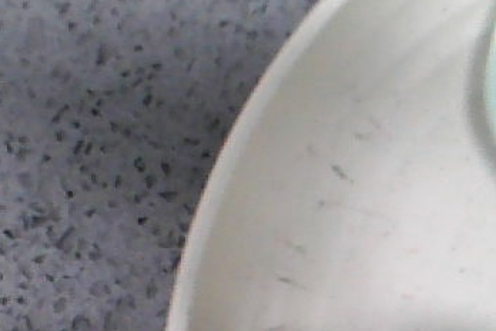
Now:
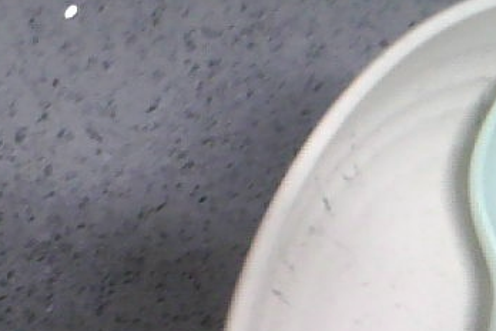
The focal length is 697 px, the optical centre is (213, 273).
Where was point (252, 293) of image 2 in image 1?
moved
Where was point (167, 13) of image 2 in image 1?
out of view
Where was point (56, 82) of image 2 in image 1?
out of view
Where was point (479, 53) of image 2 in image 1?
out of view
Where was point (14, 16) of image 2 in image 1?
out of view
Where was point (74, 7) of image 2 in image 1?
out of view
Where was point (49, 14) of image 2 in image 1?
out of view
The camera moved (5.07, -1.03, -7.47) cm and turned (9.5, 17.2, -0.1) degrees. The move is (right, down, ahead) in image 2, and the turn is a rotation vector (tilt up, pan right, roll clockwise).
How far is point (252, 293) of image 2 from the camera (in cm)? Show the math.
In image 1: it moved, so can't triangulate
Estimated depth ~ 12.0 cm
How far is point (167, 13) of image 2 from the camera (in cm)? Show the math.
In image 1: out of view, so can't triangulate
Estimated depth ~ 25.0 cm
